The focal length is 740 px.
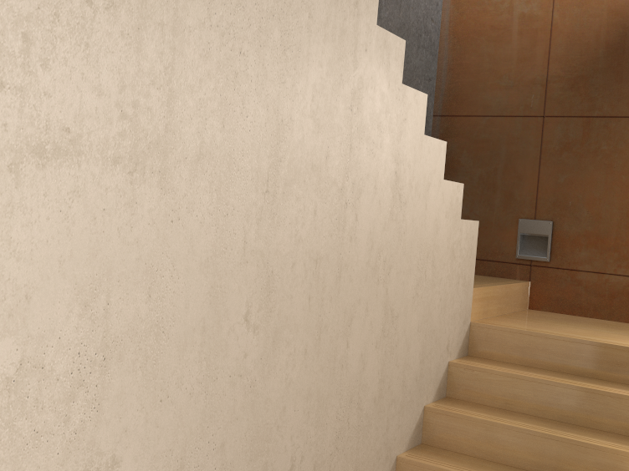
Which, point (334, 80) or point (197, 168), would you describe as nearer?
point (197, 168)

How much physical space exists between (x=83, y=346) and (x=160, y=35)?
2.66ft

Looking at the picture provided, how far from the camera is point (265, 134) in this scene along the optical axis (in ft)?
7.67

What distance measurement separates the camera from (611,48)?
4487mm

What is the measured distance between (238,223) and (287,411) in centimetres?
72

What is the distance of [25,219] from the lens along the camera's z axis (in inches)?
65.7

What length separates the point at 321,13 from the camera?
253 cm

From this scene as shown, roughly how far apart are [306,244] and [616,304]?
2673mm

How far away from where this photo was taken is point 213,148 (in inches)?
84.6

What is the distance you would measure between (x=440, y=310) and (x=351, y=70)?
1383 mm

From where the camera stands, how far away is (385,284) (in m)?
3.09

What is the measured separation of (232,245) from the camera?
7.40 feet

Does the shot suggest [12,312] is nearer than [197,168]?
Yes

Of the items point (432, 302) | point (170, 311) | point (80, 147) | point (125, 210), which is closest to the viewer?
point (80, 147)

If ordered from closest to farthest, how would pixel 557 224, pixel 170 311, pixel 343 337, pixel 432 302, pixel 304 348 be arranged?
pixel 170 311
pixel 304 348
pixel 343 337
pixel 432 302
pixel 557 224

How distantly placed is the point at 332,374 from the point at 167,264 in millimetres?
998

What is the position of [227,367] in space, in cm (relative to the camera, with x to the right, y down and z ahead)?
(-26, 40, 229)

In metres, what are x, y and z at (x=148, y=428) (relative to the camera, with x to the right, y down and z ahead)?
(-0.44, 0.52, 2.04)

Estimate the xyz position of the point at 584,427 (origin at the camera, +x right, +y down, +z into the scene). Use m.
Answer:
(1.23, 0.88, 3.34)

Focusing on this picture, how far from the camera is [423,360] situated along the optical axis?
11.4ft

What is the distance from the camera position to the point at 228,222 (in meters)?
2.23

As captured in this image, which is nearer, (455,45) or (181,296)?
(181,296)

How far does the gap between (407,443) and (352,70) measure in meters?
1.73
